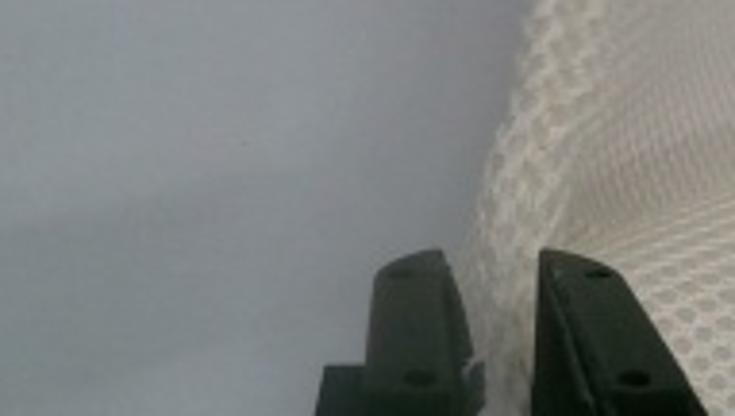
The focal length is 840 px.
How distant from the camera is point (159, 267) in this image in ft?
0.53

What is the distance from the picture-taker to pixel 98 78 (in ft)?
0.57

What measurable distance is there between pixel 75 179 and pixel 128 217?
0.042 feet

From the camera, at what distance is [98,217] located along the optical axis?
0.534ft

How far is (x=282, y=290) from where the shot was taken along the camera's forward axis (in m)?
0.17

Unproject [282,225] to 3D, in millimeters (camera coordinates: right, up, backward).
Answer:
(-17, -4, -171)

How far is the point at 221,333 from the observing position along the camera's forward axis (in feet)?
0.52

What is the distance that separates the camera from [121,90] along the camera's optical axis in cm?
17.5

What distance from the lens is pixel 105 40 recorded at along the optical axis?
179mm

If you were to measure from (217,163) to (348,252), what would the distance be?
0.106ft

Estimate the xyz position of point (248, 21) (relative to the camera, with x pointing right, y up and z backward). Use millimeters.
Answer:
(-26, 41, -191)

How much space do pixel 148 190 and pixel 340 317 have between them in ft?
0.15

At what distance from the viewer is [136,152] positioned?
17.0cm

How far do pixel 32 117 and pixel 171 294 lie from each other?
45 millimetres

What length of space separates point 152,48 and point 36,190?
4.0 cm

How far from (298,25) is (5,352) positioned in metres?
0.09

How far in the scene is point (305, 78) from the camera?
0.617ft

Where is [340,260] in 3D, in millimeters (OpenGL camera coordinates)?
(-5, -11, -171)
